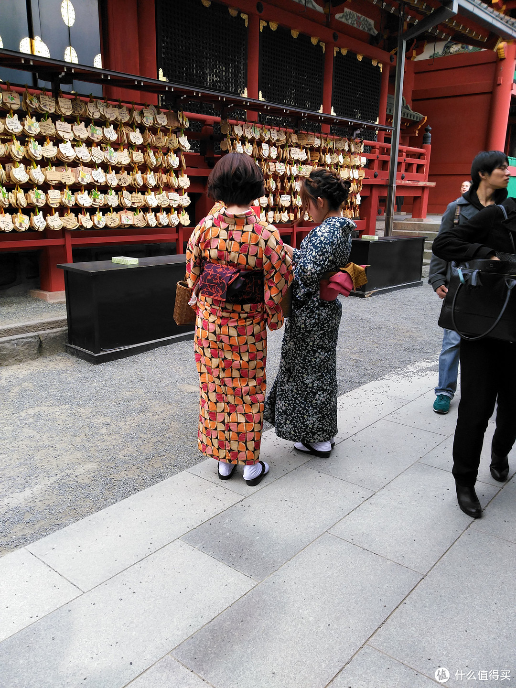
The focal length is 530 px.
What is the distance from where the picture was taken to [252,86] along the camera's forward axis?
27.3 feet

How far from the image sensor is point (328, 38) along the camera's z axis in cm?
943

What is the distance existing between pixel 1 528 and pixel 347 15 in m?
10.5

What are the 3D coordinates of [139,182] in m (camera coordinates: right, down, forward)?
(-1.46, -1.99, 6.51)

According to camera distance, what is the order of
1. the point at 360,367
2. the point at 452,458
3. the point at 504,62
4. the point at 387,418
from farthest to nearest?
the point at 504,62 → the point at 360,367 → the point at 387,418 → the point at 452,458

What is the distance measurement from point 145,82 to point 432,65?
1110 centimetres

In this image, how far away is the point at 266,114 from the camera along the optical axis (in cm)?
834

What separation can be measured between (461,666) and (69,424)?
2783 millimetres

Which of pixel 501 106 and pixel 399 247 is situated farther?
pixel 501 106

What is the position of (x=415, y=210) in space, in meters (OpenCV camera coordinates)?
(3.88, -3.28, 12.95)

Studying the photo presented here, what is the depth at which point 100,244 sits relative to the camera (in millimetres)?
6828

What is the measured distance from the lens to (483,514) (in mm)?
2568

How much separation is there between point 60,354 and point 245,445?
2.99 metres

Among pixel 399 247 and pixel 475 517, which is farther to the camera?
pixel 399 247

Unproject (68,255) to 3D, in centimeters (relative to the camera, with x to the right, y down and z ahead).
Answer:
(-223, -103, 618)

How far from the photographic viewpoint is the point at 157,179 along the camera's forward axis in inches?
265

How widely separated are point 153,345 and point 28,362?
117 centimetres

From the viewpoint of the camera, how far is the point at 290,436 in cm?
312

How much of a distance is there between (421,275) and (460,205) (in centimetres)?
655

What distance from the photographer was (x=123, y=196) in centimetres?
645

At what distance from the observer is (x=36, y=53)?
6074mm

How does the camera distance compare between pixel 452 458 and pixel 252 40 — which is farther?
pixel 252 40

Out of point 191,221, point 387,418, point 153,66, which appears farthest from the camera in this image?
point 191,221
